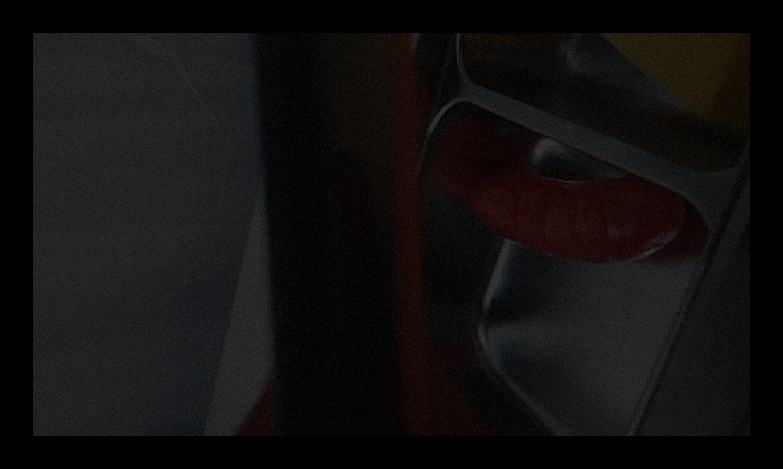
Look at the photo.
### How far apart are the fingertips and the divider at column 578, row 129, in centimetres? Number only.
14.3

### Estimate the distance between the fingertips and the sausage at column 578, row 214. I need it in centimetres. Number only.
15.3

